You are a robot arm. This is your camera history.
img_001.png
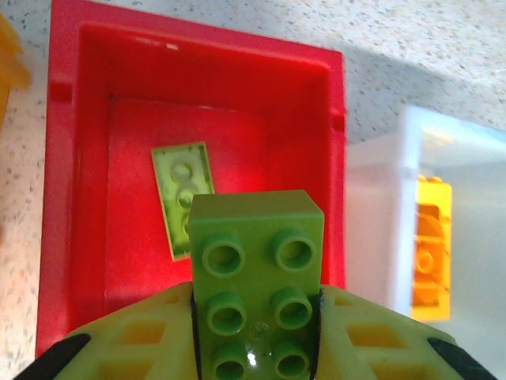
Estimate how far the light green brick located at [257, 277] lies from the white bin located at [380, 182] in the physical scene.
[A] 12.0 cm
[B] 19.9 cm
A
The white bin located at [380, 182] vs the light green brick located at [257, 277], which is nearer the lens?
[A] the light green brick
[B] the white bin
A
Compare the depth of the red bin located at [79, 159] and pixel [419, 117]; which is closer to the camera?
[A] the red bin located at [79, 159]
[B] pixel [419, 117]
A
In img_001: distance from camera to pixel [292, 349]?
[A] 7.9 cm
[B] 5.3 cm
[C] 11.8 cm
A
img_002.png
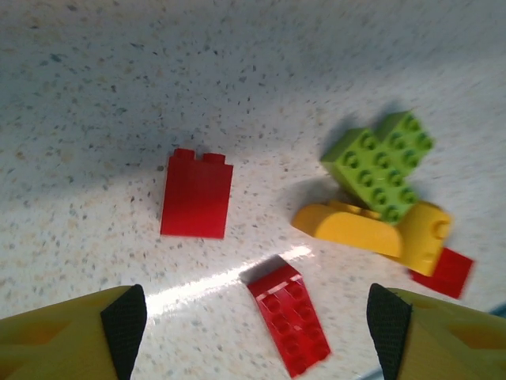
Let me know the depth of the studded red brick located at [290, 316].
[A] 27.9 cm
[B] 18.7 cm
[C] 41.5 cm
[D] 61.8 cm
B
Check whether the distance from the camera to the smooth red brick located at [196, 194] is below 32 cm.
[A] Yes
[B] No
A
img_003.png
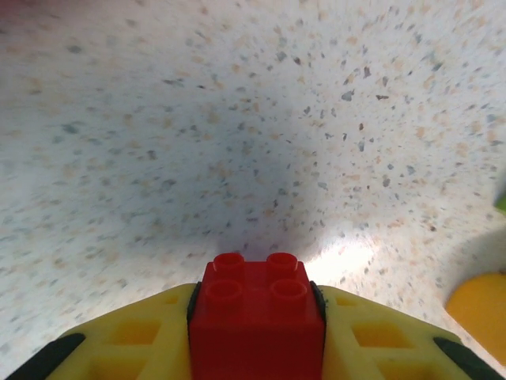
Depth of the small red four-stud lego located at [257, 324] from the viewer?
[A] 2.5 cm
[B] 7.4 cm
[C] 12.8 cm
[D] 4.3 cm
B
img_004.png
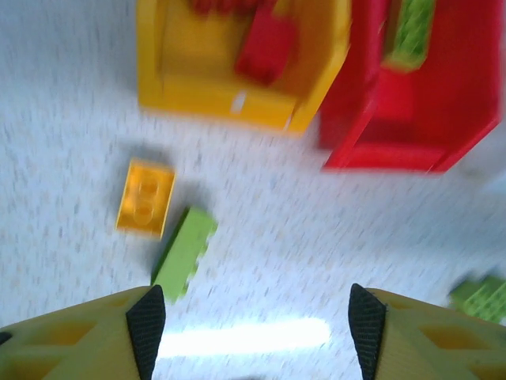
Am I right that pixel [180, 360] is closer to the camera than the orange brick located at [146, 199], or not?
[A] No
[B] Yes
A
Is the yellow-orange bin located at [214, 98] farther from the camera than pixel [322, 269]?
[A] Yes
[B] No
B
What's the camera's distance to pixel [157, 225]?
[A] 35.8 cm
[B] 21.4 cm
B
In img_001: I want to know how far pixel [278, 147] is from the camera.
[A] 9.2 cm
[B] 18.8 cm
B
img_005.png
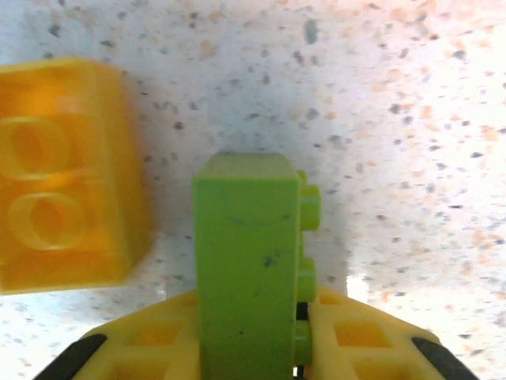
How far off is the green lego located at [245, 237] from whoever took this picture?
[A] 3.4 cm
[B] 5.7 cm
B
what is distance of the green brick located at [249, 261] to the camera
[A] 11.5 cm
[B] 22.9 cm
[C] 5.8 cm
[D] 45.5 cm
C
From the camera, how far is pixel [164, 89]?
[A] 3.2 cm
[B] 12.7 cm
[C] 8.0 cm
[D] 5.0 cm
C
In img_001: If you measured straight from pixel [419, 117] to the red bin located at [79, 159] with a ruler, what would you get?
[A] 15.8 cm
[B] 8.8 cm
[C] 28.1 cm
A
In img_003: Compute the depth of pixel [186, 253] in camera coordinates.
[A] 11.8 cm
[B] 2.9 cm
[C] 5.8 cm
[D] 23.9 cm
A
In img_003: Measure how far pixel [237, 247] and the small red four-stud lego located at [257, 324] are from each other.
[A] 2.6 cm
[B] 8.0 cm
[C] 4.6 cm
C
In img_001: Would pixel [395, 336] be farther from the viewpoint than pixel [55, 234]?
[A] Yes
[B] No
B
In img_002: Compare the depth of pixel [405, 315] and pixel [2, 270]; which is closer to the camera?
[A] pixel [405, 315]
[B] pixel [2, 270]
A
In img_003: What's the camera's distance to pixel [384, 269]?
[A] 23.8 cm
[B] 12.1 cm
B
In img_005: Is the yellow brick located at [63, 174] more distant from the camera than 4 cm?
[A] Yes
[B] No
A
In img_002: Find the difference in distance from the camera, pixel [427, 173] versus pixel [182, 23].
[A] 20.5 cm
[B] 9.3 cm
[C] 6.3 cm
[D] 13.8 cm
C
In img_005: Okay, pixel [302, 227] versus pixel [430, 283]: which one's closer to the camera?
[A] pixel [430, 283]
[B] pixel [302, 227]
B
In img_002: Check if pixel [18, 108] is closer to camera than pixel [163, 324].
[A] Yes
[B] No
A
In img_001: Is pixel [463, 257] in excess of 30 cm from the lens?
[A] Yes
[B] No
B
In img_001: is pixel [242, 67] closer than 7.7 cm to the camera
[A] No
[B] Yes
A
